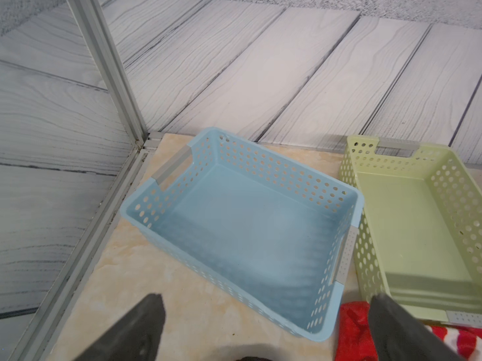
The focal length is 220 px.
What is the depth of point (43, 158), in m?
0.314
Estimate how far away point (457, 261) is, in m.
0.370
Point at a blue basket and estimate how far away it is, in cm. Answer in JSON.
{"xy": [253, 218], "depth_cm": 38.9}
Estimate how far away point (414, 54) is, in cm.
39.3
